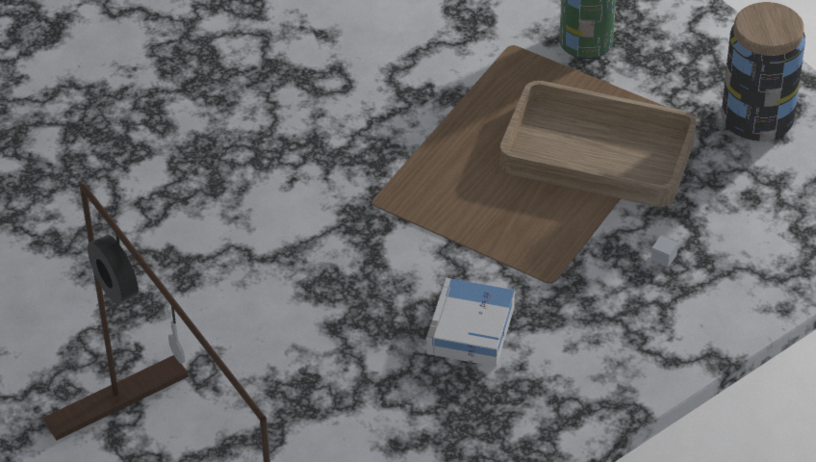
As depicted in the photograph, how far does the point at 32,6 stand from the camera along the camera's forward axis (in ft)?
9.966

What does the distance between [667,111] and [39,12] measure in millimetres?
800

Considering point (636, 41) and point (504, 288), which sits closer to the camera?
point (504, 288)

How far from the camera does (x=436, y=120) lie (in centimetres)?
288.6

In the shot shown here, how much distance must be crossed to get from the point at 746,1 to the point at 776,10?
4.490ft

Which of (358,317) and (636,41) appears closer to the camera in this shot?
(358,317)

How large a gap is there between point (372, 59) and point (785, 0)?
1.377 meters

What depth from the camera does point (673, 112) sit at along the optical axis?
2.844 m

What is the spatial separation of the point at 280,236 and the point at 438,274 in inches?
7.48

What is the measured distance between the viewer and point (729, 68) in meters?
2.805

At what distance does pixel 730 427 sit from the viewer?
350.1 cm

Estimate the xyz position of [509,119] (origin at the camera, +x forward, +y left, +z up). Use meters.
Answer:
(2.882, -0.121, 0.133)

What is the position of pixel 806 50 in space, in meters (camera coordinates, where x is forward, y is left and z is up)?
(4.052, -0.669, 0.303)

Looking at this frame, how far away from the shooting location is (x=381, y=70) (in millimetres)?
2947

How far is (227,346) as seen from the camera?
2.647m

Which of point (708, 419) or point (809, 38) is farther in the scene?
point (809, 38)

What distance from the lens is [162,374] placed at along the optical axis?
2604 mm
